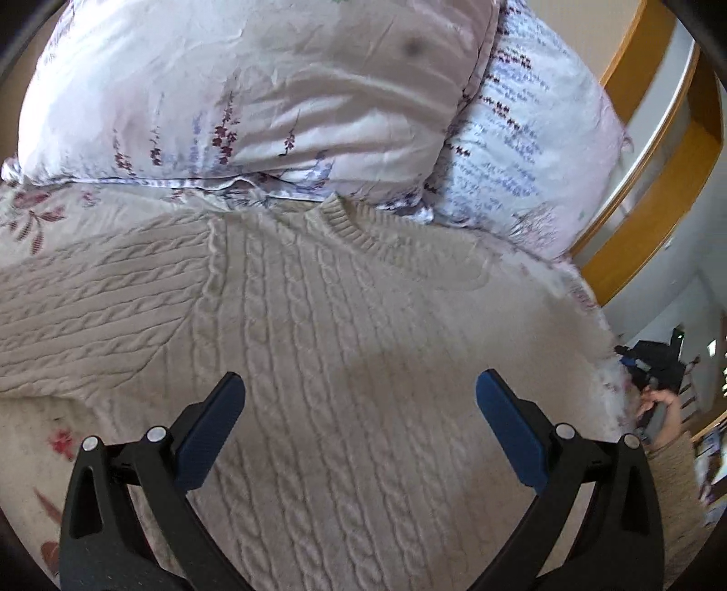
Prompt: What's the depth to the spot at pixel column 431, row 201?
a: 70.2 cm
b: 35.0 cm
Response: b

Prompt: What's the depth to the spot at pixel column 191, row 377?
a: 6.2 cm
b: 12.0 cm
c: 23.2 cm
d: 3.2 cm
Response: b

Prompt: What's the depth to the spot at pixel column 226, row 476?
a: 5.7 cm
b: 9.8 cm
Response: b

